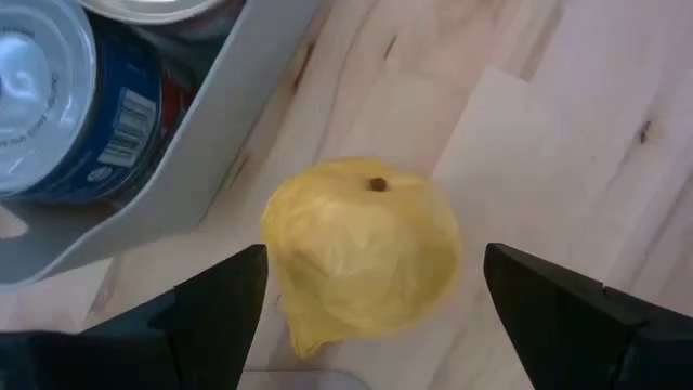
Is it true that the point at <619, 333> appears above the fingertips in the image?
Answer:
No.
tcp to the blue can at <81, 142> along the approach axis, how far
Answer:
2.5 cm forward.
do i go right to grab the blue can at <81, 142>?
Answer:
No.
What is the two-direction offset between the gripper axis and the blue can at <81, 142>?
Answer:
10.4 cm left, 3.2 cm up.
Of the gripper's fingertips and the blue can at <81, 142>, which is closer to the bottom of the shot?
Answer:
The gripper's fingertips.
